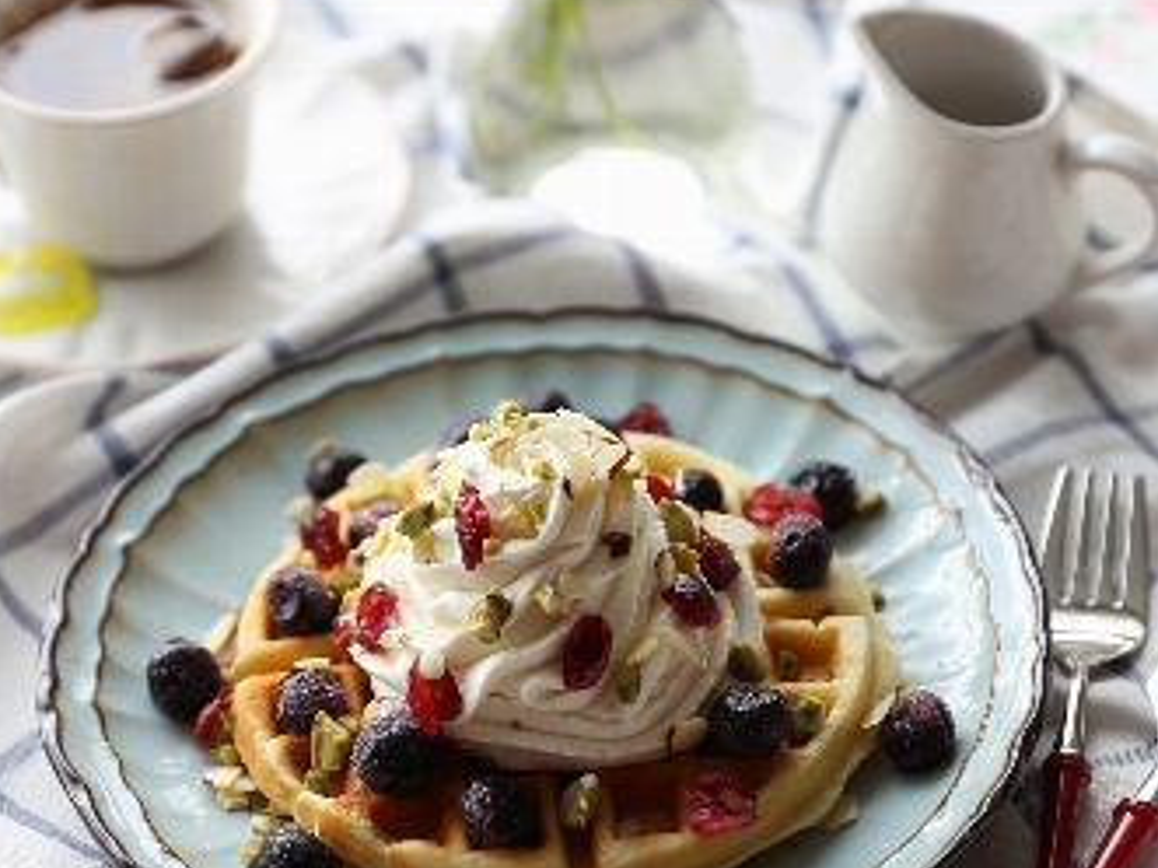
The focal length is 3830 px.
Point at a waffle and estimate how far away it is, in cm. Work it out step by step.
Location: (627, 792)
Endpoints: (264, 792), (872, 722)
Size in pixels = √((872 − 264)² + (792 − 722)²) = 612 px
Real size ≈ 12.8 cm
Depth = focal length × real size / size in pixels = 3830 × 12.8 / 612 = 80.1 cm
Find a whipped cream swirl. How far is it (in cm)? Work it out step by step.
Location: (547, 596)
Endpoints: (435, 470), (669, 733)
Size in pixels = √((669 − 435)² + (733 − 470)²) = 352 px
Real size ≈ 7.4 cm
Depth = focal length × real size / size in pixels = 3830 × 7.4 / 352 = 80.5 cm
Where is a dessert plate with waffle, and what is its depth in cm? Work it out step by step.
Location: (544, 663)
Endpoints: (40, 698), (1040, 628)
Size in pixels = √((1040 − 40)² + (698 − 628)²) = 1002 px
Real size ≈ 21.3 cm
Depth = focal length × real size / size in pixels = 3830 × 21.3 / 1002 = 81.4 cm
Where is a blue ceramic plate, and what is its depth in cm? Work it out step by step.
Location: (404, 411)
Endpoints: (47, 670), (1040, 614)
Size in pixels = √((1040 − 47)² + (670 − 614)²) = 995 px
Real size ≈ 22.3 cm
Depth = focal length × real size / size in pixels = 3830 × 22.3 / 995 = 85.8 cm
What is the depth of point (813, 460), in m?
0.89
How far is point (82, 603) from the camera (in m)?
0.86
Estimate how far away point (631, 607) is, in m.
0.80
